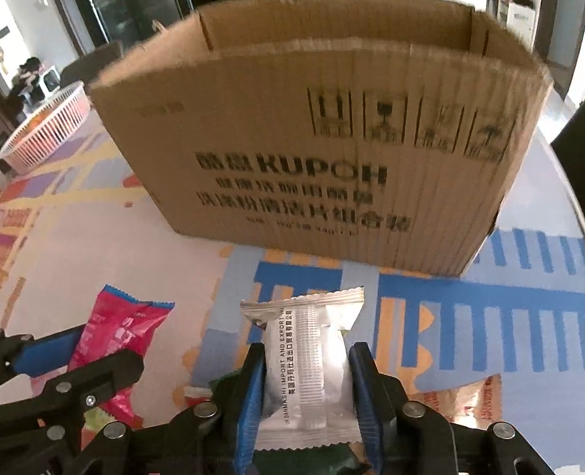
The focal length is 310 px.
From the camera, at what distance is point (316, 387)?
0.302ft

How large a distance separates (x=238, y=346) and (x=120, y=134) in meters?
0.15

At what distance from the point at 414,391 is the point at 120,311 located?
0.548 feet

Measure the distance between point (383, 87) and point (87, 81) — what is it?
0.98 metres

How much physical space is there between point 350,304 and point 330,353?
25 mm

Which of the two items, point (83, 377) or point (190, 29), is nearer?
point (83, 377)

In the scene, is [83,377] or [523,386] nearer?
[83,377]

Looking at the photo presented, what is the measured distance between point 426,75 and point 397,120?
2.3 centimetres

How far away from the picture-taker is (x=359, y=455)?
0.12m

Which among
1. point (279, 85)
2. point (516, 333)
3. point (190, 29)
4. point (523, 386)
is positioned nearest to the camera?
point (279, 85)

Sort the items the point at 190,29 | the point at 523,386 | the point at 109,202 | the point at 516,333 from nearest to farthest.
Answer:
the point at 523,386 → the point at 516,333 → the point at 190,29 → the point at 109,202

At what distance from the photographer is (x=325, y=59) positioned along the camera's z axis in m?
0.10

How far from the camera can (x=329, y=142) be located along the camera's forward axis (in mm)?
129

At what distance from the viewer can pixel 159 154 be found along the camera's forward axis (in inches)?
6.65

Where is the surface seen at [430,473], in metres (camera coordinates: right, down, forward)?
(0.029, 0.049, 0.046)

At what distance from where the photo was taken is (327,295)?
0.12 meters

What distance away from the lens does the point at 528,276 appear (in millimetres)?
178

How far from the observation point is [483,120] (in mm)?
93

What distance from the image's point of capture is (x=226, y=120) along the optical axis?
0.14m

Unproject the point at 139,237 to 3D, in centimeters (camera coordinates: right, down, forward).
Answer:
(-14.4, -0.2, 26.6)

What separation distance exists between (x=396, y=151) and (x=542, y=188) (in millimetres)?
220

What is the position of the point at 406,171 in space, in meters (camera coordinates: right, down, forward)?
(0.050, -0.030, 0.128)

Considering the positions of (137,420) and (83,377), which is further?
(137,420)
